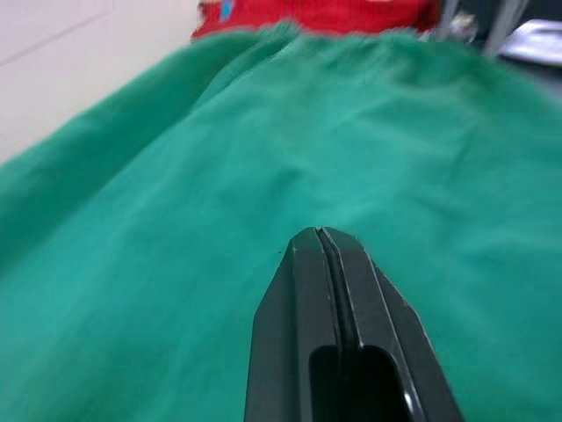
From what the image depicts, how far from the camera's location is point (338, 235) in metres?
0.08

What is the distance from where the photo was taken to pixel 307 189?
0.387 ft

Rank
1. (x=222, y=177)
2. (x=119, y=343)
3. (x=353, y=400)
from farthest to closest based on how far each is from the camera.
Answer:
(x=222, y=177)
(x=119, y=343)
(x=353, y=400)

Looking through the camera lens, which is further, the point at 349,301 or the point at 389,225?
the point at 389,225

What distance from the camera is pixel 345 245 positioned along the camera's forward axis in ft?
0.25

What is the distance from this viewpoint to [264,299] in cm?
7.2

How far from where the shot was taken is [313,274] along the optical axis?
0.222ft

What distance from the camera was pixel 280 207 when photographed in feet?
0.37

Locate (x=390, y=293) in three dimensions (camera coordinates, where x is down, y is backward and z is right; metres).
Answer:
(0.016, -0.067, 0.021)

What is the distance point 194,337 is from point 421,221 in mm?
75

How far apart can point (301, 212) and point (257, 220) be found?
14mm

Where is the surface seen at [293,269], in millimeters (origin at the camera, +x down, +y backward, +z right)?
(12, -70, 3)

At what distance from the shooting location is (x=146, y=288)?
9.3 cm

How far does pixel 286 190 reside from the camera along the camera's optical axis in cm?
11.8

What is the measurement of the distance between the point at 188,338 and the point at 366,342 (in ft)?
0.16

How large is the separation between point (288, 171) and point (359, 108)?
0.06 m

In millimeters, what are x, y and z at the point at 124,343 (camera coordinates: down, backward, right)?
(32, -84, -38)

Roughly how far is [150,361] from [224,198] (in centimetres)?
5.3

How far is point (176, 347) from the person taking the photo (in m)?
0.09

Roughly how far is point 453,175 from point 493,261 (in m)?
0.04

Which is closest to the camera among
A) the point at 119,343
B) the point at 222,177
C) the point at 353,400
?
the point at 353,400

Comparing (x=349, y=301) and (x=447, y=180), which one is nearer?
(x=349, y=301)

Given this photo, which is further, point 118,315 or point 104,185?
point 104,185
